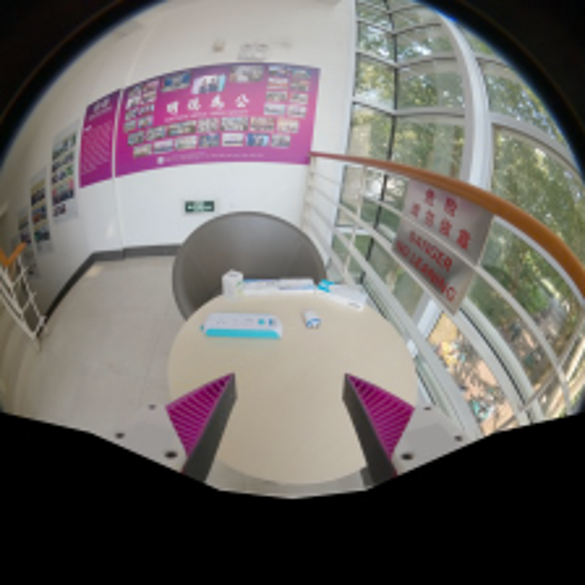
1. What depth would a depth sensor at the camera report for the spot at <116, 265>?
The camera is 2.16 m from the spot at <116, 265>.
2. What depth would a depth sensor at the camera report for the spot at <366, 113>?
The camera is 1.88 m from the spot at <366, 113>.
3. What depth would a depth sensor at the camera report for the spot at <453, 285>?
The camera is 0.54 m from the spot at <453, 285>.
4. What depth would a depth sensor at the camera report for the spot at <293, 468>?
The camera is 0.30 m from the spot at <293, 468>.
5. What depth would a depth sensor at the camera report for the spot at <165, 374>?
The camera is 1.19 m from the spot at <165, 374>.
